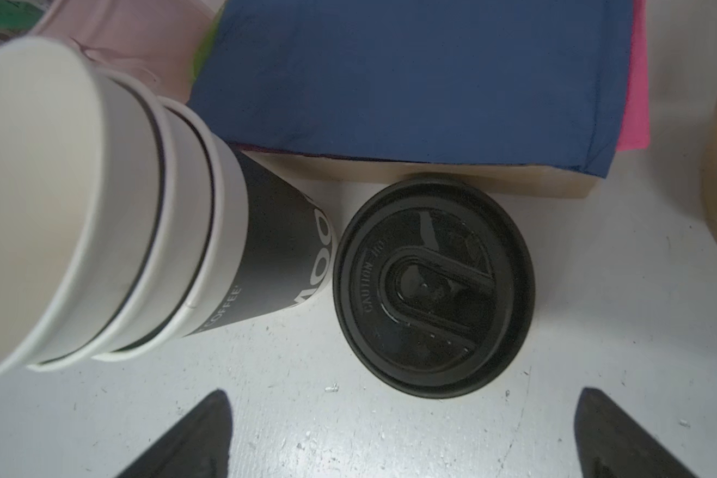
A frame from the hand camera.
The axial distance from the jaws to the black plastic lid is 6.1 cm.
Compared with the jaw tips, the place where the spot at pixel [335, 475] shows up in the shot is lower.
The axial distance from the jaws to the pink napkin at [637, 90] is 7.4 cm.
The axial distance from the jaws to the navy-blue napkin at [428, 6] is 12.4 cm.
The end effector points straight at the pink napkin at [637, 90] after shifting 8.9 cm right and 6.2 cm up.
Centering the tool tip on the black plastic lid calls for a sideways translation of 2.0 cm right.
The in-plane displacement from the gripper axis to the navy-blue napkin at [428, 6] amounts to 1.8 cm right and 8.8 cm up.
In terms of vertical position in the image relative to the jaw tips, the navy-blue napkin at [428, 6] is further up.
